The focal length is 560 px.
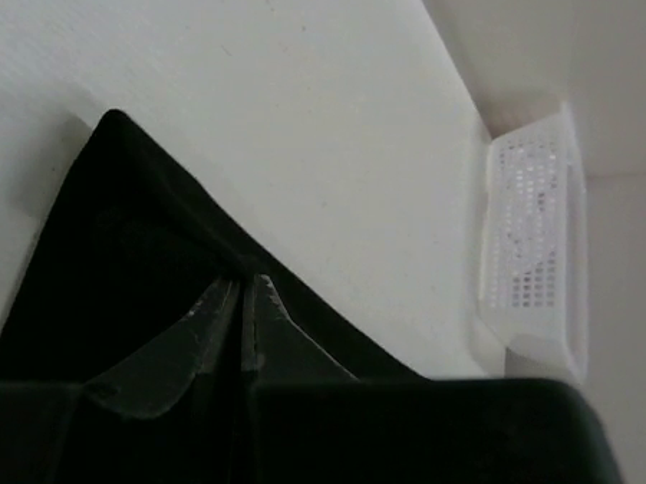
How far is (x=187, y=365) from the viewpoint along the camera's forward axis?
0.084 meters

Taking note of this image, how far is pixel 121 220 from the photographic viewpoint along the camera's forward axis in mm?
239

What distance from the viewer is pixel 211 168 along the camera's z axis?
1.026ft

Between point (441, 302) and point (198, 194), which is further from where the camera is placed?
point (441, 302)

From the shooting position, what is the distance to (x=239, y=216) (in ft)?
1.089

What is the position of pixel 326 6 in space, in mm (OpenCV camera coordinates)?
(2, -185, 436)

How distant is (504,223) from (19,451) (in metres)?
0.788

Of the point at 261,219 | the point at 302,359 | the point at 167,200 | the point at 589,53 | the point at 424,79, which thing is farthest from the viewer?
the point at 589,53

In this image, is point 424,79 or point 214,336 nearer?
point 214,336

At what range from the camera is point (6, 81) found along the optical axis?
0.679 ft

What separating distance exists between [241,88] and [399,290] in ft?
0.891

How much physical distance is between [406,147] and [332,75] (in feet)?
0.502

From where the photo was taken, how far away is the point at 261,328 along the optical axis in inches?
4.01

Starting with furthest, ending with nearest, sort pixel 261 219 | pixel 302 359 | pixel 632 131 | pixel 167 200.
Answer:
pixel 632 131, pixel 261 219, pixel 167 200, pixel 302 359

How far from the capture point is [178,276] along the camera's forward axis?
0.241 m

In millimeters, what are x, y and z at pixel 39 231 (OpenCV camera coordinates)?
(-117, -4, 219)

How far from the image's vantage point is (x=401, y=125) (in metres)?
0.556

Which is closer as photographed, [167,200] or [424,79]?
[167,200]

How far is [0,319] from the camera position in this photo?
0.203m

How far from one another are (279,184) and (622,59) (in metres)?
0.541

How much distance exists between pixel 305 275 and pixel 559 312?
409mm

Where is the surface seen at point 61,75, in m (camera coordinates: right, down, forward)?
(-0.113, -0.072, 0.229)

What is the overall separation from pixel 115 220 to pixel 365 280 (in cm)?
27.1
